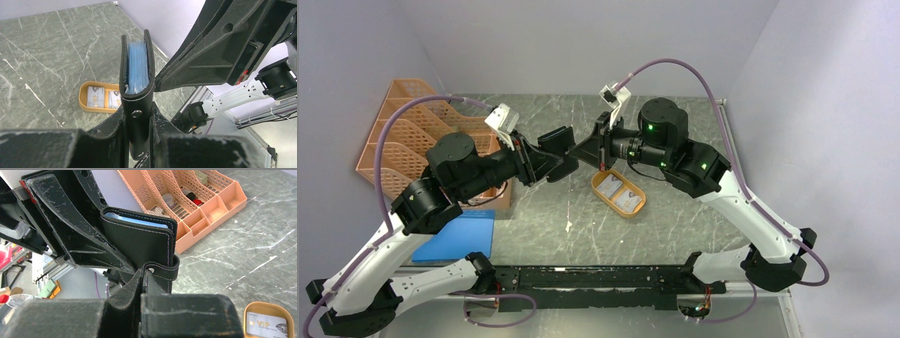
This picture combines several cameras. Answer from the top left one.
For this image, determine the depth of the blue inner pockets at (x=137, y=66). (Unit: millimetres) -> 101 millimetres
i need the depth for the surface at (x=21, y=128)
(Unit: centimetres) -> 41.8 centimetres
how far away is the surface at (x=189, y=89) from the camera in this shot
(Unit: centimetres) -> 79.6 centimetres
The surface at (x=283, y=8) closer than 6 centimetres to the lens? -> No
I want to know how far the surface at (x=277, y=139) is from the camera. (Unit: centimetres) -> 89.2 centimetres
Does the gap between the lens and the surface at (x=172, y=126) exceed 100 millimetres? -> No
